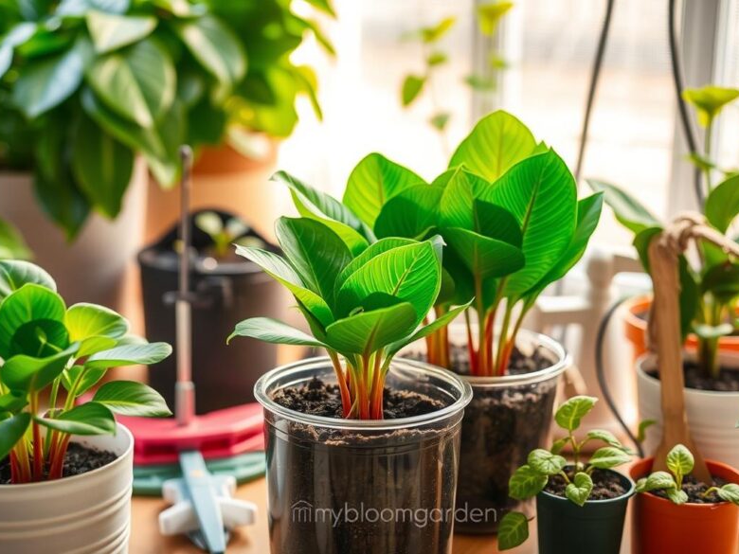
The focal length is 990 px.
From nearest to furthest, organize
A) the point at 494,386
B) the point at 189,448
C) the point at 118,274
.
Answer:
the point at 494,386 < the point at 189,448 < the point at 118,274

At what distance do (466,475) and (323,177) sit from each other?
1058 mm

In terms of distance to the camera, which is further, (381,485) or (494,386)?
(494,386)

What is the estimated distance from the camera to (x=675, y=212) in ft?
4.56

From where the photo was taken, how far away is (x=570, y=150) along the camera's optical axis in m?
1.61

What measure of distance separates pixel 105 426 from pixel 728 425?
58 centimetres

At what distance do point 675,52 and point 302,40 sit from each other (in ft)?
1.75

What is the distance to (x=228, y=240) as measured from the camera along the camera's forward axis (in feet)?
4.37

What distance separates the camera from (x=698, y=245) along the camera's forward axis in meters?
1.02

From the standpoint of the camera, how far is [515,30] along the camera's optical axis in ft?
5.37

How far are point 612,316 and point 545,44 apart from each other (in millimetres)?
616

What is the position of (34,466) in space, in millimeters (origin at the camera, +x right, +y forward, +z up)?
(-258, 757, -146)

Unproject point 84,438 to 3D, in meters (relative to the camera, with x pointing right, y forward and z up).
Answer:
(-0.24, 0.83, -0.14)

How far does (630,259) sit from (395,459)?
1.55 feet

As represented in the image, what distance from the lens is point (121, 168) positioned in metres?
1.25

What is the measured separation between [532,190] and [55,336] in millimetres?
385

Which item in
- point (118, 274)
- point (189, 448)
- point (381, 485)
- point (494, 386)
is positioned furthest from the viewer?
point (118, 274)

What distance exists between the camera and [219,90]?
4.25ft

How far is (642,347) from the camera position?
1.09 m

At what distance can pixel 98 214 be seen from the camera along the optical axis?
1.33 meters

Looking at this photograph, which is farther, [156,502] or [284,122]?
[284,122]

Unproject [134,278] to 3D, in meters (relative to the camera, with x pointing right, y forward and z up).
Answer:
(-0.38, 1.58, 0.00)

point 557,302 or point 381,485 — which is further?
point 557,302
